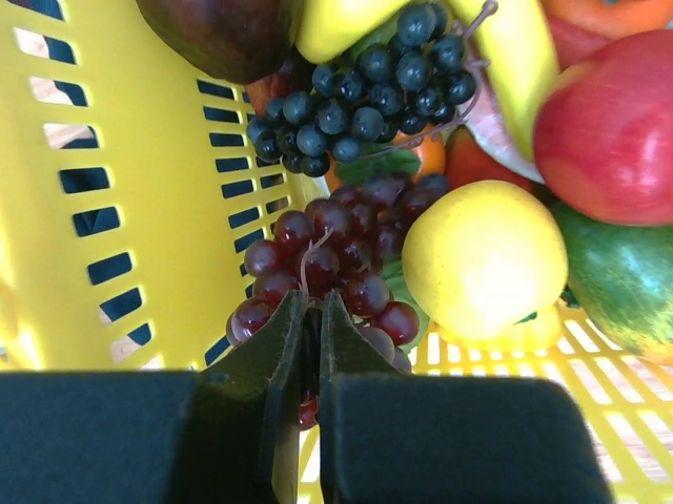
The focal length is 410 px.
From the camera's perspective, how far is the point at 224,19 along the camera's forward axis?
17.1 cm

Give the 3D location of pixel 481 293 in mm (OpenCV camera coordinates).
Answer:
(69, 21, 191)

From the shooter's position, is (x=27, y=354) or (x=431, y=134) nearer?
(x=27, y=354)

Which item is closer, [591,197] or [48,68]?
[48,68]

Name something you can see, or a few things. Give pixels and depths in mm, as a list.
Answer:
- yellow plastic lattice basket (126, 210): 166 mm

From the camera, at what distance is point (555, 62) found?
0.662 feet

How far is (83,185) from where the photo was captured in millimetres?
155

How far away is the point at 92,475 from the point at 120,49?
192 millimetres

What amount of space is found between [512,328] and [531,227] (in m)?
0.090

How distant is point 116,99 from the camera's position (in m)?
0.168

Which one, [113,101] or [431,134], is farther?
[431,134]

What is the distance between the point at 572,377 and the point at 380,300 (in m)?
0.151

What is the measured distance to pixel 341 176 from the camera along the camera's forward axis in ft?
0.860

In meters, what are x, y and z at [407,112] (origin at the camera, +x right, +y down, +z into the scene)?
(0.042, -0.077, 0.230)

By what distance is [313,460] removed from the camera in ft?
0.672

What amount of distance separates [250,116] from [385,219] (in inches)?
4.98

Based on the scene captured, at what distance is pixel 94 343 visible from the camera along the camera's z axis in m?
0.145

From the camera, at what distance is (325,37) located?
20.9 cm
